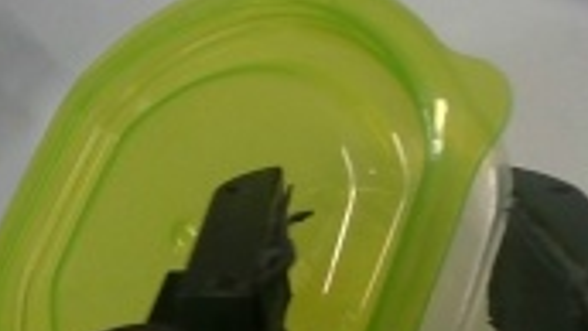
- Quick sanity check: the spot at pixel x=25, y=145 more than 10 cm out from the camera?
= yes
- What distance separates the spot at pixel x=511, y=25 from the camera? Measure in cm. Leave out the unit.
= 18.6
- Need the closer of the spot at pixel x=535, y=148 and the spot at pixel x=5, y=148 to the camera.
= spot at pixel x=535, y=148
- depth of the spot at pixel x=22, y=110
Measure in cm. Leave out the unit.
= 30.1
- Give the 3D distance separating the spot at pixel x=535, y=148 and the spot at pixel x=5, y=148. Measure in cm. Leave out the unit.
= 21.0
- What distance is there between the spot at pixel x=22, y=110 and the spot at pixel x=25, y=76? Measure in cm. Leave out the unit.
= 1.8
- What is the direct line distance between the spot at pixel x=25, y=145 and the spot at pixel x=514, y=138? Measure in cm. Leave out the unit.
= 19.2
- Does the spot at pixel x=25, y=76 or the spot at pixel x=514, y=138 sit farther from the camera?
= spot at pixel x=25, y=76
